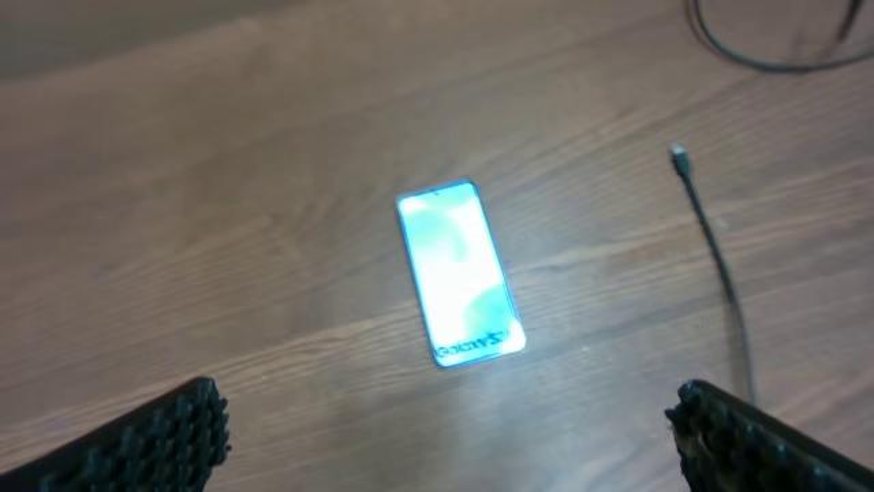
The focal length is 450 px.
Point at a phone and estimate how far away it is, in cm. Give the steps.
Location: (469, 306)
Edge pixels: (439, 187), (482, 359)
Size in pixels = sqrt((482 - 439)**2 + (359 - 187)**2) = 177 px
Physical size ~ 15.8 cm
Depth = focal length * physical size / size in pixels = 450 * 15.8 / 177 = 40.2 cm
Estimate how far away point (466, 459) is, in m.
0.347
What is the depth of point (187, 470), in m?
0.083
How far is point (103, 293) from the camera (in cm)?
40.7
